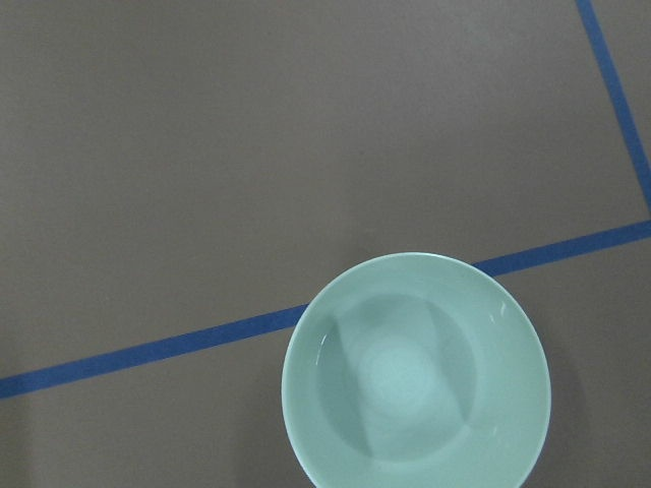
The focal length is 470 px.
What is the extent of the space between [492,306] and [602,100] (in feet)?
0.504

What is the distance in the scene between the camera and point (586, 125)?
0.915ft

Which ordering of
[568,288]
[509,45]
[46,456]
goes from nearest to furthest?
[46,456]
[568,288]
[509,45]

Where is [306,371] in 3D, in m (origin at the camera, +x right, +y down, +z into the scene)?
(-0.010, 0.062, 0.234)

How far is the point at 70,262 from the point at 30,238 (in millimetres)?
25

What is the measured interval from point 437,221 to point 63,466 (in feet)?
0.750

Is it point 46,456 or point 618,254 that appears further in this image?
point 618,254

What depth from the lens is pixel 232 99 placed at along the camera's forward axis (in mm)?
268

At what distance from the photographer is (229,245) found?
254 mm

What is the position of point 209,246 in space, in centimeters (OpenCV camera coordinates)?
(-6.3, 0.0, 25.3)

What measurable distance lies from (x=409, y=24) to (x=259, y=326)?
0.647 feet

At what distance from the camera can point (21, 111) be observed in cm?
25.9

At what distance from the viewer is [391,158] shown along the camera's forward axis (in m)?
0.268

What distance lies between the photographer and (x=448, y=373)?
24.6 cm

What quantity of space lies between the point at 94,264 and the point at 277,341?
0.104 m

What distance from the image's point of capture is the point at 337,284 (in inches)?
8.75

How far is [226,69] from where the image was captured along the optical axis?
27.0cm

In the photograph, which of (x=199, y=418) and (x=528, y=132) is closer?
(x=199, y=418)

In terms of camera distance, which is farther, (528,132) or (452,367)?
(528,132)

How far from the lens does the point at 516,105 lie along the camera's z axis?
0.278 meters

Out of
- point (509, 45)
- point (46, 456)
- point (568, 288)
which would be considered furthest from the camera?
point (509, 45)

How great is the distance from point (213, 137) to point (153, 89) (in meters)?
0.044

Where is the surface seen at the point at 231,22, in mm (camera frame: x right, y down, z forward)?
(-55, -131, 275)
